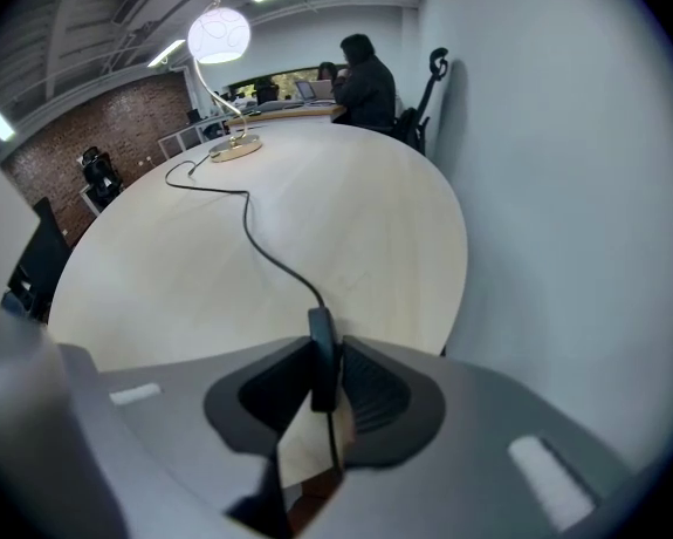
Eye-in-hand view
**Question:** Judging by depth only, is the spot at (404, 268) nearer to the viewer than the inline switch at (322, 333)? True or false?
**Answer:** False.

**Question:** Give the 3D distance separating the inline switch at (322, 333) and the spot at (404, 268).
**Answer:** 9.0 cm.

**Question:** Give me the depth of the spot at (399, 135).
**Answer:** 92.2 cm.

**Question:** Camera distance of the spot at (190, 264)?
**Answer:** 15.8 cm.

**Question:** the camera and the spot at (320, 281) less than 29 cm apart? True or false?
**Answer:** True.

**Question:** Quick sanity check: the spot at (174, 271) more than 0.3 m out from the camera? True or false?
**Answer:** False.

